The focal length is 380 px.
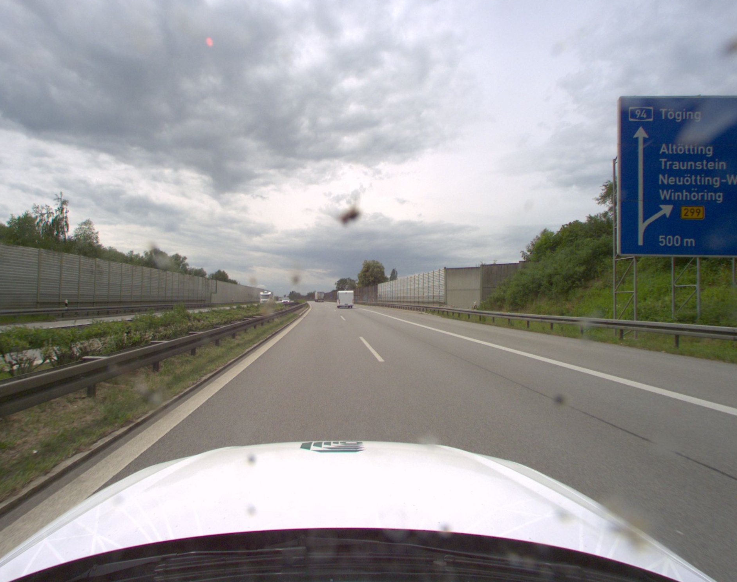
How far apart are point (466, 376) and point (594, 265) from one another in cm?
2152

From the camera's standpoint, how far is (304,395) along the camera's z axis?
597 centimetres

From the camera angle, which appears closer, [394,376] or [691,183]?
[394,376]

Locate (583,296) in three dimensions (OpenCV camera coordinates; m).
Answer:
(12.05, 0.32, 23.26)

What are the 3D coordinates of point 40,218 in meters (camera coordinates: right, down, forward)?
(-38.63, -8.46, 40.79)

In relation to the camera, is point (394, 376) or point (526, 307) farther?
point (526, 307)

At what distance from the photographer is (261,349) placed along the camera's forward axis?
11495 millimetres

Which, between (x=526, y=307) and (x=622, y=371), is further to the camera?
(x=526, y=307)

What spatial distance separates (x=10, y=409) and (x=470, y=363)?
8.25m

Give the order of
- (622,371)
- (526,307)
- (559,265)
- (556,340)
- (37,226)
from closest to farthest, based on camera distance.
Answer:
(622,371) → (556,340) → (559,265) → (526,307) → (37,226)

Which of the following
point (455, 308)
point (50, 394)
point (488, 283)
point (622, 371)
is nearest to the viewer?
point (50, 394)

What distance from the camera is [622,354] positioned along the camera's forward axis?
34.8 ft

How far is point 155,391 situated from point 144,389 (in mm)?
214

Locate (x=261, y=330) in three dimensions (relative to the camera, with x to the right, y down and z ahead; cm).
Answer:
(-467, 167, 1585)

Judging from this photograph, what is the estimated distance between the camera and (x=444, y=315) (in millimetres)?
32481

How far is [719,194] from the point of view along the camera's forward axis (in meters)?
15.2

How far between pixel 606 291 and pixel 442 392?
64.6 ft

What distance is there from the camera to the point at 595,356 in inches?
401

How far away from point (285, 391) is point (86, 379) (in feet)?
9.53

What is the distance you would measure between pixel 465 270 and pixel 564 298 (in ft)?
38.9

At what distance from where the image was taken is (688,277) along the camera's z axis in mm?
17659

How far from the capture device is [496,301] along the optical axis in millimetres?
32008

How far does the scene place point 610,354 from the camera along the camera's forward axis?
10.7 meters
